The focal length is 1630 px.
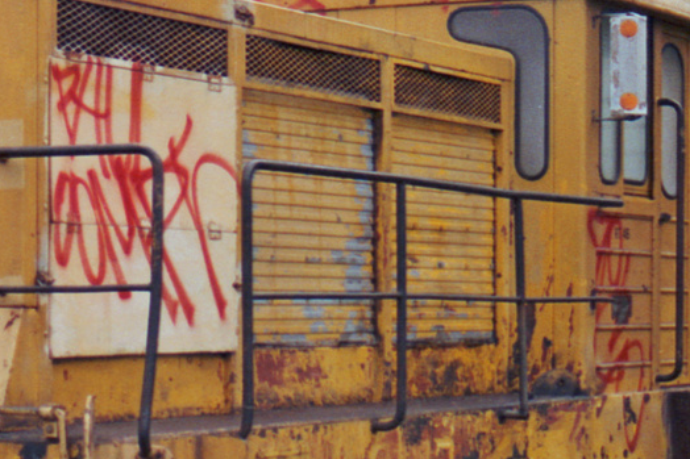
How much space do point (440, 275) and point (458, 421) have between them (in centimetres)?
99

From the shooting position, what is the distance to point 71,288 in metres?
4.61

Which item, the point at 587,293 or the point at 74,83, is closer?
the point at 74,83

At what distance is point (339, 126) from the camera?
21.2ft

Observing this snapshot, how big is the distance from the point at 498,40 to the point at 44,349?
3.39 meters

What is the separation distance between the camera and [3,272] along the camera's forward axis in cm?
492

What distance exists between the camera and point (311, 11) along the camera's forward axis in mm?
7633

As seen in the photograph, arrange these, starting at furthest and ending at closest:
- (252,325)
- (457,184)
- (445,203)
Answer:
(445,203) > (457,184) > (252,325)

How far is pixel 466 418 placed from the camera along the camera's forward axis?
6198 millimetres

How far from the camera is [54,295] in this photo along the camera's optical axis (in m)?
4.91

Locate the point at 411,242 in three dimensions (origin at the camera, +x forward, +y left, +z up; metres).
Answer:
(6.77, -0.27, -0.06)

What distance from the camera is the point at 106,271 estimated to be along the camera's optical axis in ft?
17.0

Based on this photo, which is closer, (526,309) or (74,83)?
(74,83)

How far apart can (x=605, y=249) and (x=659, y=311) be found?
2.55 ft

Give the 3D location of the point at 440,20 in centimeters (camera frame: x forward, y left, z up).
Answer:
(757, -43, 96)

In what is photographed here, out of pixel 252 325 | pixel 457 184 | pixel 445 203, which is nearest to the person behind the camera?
pixel 252 325

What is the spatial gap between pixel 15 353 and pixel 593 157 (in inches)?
138

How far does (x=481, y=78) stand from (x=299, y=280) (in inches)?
66.5

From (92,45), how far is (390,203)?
186 cm

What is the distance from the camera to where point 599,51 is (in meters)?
7.54

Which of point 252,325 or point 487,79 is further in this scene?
point 487,79

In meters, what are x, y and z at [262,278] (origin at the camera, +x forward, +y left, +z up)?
(5.98, 0.30, -0.18)

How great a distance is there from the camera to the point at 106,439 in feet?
15.3
